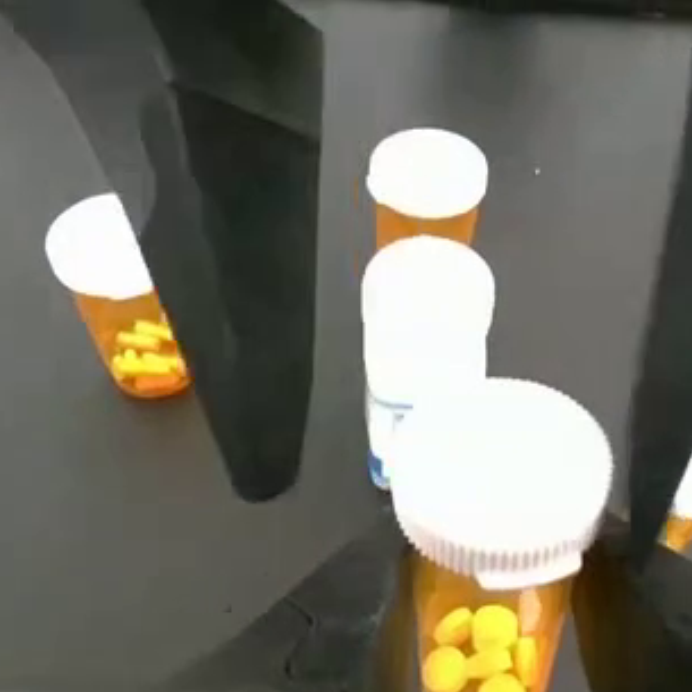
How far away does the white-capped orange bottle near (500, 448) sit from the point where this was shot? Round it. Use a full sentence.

The white-capped orange bottle near (500, 448) appears at a camera distance of 3 inches.

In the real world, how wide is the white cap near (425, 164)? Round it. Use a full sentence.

The physical width of the white cap near (425, 164) comes out to 2 inches.

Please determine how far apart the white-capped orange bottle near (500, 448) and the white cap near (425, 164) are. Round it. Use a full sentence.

The distance from the white-capped orange bottle near (500, 448) to the white cap near (425, 164) is 9 inches.

